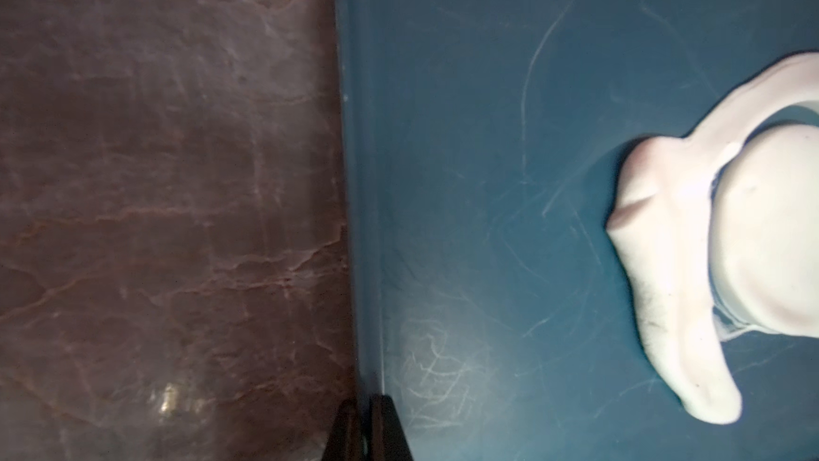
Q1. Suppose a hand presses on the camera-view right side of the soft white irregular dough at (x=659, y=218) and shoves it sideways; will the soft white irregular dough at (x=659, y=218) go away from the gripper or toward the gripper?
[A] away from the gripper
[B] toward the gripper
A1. [B] toward the gripper

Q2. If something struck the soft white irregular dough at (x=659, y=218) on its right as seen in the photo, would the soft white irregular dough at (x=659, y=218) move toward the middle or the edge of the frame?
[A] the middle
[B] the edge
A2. [A] the middle

